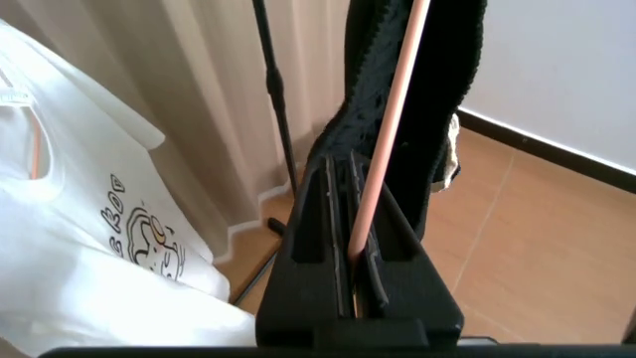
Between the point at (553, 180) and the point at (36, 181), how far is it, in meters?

about 1.74 m

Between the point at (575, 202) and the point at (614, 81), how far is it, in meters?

about 0.50 m

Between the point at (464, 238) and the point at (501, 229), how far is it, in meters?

about 0.16 m

